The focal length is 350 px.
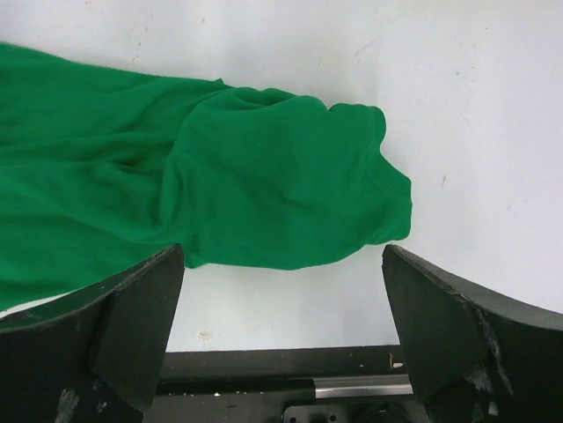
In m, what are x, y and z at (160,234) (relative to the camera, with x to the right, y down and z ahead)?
(-0.108, 0.018, 0.296)

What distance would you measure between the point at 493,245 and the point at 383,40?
241mm

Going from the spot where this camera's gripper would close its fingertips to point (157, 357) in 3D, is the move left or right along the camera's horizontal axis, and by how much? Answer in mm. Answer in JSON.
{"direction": "left", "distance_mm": 43}

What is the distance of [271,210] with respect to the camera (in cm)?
31.3

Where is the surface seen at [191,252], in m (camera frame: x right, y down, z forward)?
(-0.085, 0.035, 0.311)

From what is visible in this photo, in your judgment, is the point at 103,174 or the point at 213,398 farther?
the point at 213,398

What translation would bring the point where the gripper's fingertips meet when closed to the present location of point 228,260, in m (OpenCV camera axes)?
(-0.051, 0.025, 0.164)

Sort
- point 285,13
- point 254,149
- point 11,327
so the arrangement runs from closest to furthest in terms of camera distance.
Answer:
point 11,327
point 254,149
point 285,13

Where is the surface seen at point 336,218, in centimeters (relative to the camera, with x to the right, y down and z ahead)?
(4.7, 0.4, 31.9)

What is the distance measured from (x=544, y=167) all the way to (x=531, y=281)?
4.82 inches

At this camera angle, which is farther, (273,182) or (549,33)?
(549,33)

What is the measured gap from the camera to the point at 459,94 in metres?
0.35

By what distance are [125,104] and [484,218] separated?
14.82 inches

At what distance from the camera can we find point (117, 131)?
0.31m

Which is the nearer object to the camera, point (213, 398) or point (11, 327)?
point (11, 327)

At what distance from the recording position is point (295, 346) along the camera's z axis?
0.35 metres

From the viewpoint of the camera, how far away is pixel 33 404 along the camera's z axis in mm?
65

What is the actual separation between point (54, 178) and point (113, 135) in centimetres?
6.1

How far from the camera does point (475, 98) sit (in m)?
0.35

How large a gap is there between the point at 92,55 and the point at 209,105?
0.446 feet

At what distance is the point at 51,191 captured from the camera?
0.30 metres

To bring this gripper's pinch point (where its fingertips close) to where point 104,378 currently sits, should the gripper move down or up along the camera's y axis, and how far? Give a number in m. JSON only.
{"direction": "down", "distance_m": 0.024}

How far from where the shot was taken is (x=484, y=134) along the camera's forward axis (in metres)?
0.36

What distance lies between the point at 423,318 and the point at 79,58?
36.4 centimetres

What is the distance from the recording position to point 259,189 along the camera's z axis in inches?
12.07

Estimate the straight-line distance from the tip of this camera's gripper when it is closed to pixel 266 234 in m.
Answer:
0.17

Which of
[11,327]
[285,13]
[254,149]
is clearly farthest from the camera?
[285,13]
